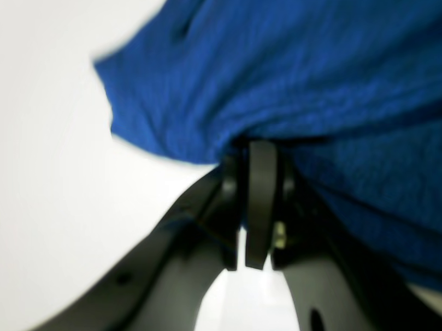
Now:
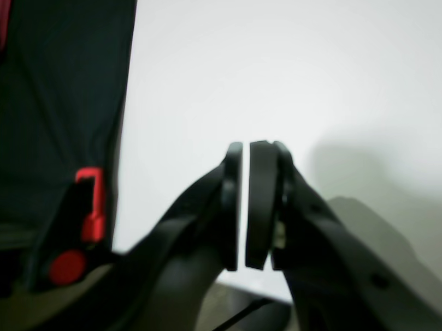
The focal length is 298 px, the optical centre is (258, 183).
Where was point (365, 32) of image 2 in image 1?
[117, 155]
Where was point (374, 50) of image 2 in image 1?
[128, 170]
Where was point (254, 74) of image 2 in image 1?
[55, 211]
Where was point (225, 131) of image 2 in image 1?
[52, 270]
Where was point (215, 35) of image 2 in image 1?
[17, 182]
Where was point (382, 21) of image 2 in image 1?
[125, 143]
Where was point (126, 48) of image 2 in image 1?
out of view
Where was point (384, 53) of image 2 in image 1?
[136, 170]
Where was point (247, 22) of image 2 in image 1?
[35, 165]
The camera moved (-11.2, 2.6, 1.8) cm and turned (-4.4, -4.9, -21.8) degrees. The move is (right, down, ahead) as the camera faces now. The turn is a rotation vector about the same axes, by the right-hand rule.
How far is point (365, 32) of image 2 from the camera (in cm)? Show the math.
In image 1: (117, 155)
Lens distortion: small
Corrected for the turn = (117, 155) rotated by (4.4, 4.9, 21.8) degrees = (169, 89)
Shift in x = 169 - 365 = -196 px
Pixels from centre = 169 - 258 = -89 px
Depth = (focal length × move right - pixels from centre × move ahead) / shift = (298 × (-11.2) - (-89) × 1.8) / (-196) = (-3337.6 - (-160.2)) / (-196) = -3177.4 / (-196) = 16.2 cm
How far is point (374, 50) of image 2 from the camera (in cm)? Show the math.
In image 1: (128, 170)
Lens distortion: small
Corrected for the turn = (128, 170) rotated by (4.4, 4.9, 21.8) degrees = (173, 106)
Shift in x = 173 - 374 = -201 px
Pixels from centre = 173 - 258 = -85 px
Depth = (focal length × move right - pixels from centre × move ahead) / shift = (298 × (-11.2) - (-85) × 1.8) / (-201) = (-3337.6 - (-153)) / (-201) = -3184.6 / (-201) = 15.8 cm
